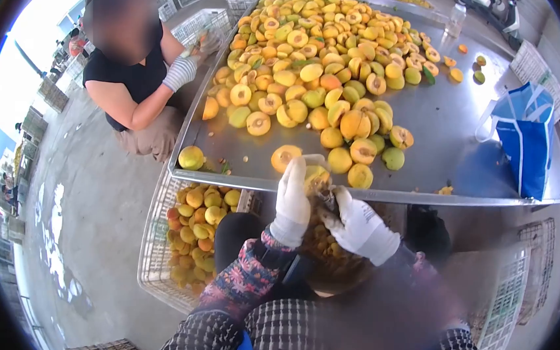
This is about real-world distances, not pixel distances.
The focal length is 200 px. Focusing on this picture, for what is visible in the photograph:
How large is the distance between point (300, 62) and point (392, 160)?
0.382m

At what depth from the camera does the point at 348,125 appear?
1.369 feet

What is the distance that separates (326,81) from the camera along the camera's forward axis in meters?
0.480

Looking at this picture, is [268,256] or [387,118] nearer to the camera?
[268,256]

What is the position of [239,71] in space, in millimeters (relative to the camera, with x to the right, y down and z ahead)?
(-116, -287, 506)

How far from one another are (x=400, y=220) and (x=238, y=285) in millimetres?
467

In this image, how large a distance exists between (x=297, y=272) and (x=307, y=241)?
0.281m

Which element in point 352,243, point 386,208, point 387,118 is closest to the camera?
point 352,243

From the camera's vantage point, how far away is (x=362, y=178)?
1.327ft

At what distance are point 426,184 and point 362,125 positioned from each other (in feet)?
0.730

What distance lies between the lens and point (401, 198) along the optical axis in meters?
0.351

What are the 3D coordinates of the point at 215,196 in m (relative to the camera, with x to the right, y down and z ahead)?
(-0.232, 0.079, 0.701)

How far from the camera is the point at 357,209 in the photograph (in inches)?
11.37

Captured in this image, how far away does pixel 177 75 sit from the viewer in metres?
0.490

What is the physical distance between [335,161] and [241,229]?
252mm

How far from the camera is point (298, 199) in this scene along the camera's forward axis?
28.1 cm

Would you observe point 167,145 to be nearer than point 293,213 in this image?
No

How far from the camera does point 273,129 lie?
1.703 ft

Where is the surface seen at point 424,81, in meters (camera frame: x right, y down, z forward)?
(0.471, -0.306, 0.486)

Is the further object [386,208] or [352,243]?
[386,208]

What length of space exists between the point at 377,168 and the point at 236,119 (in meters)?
0.365

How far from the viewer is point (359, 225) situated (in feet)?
0.912

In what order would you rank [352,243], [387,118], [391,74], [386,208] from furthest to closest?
[386,208] → [391,74] → [387,118] → [352,243]
